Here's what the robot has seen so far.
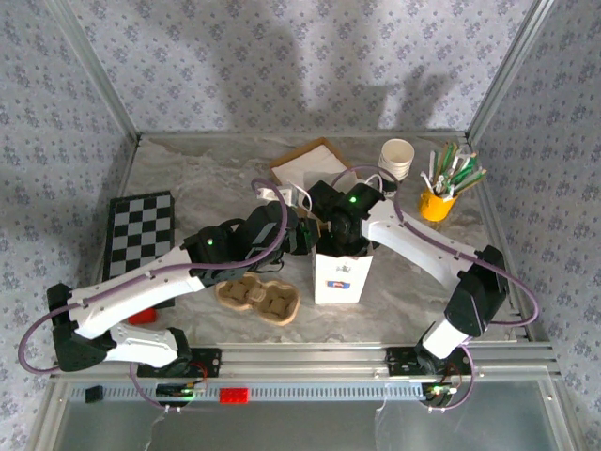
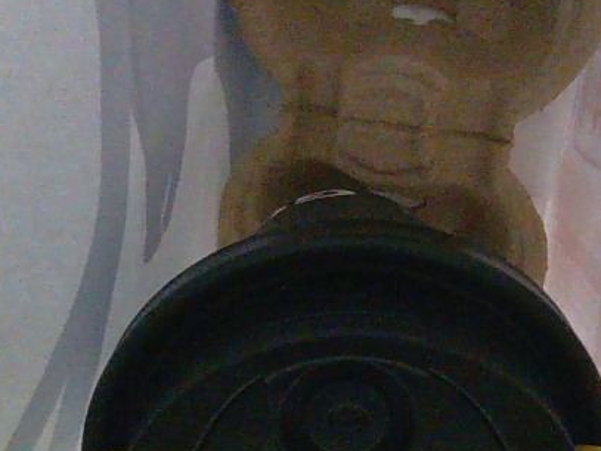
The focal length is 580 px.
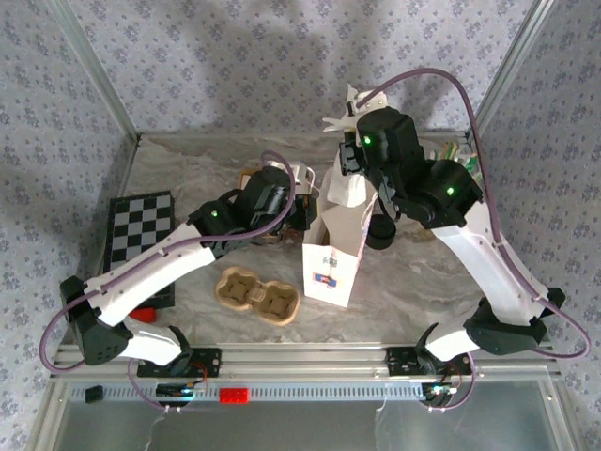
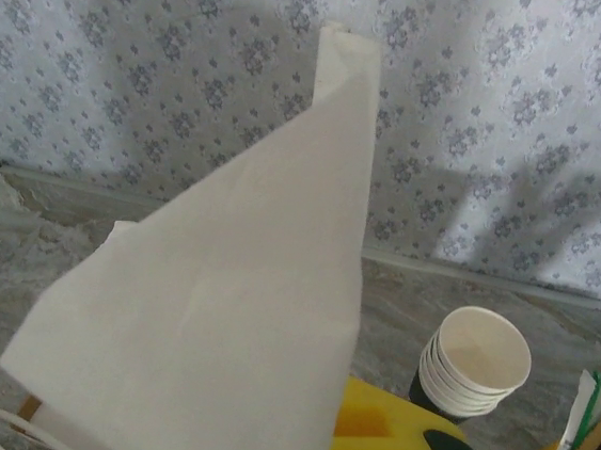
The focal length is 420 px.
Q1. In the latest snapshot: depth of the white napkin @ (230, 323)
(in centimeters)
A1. 6 cm

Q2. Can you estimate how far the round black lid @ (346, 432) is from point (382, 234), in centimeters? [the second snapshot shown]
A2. 3 cm

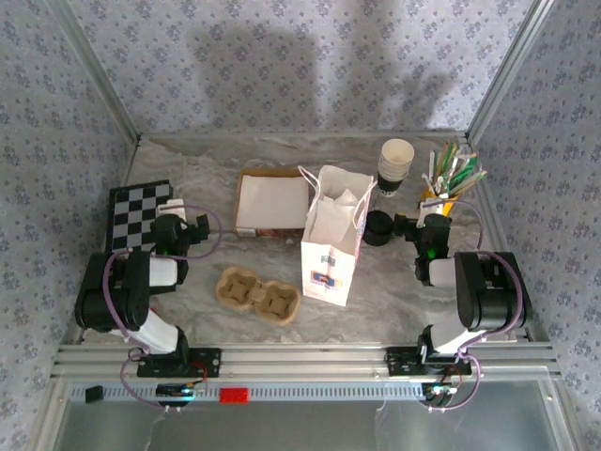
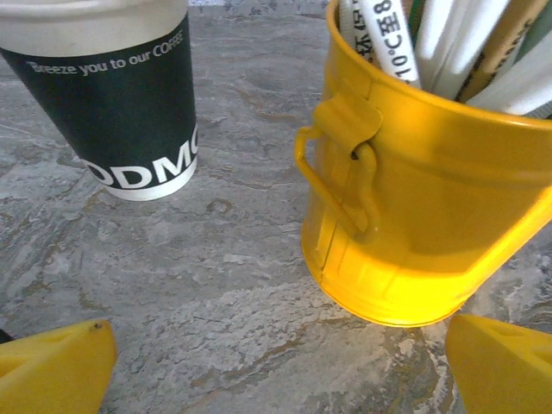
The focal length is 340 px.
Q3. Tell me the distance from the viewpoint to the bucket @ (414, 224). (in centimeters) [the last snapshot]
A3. 10 cm

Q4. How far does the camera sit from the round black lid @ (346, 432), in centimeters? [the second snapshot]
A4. 8 cm

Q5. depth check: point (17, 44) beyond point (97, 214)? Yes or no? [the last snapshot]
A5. no

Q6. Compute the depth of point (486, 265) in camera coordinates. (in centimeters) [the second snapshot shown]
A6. 8 cm

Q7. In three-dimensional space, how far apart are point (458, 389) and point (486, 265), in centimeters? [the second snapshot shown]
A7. 2 cm

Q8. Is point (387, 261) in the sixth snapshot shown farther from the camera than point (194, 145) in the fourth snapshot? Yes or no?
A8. no

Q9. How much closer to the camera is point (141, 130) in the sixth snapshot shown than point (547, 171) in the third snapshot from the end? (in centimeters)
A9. 41 cm

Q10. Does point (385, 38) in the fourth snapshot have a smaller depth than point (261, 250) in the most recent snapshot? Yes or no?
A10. no

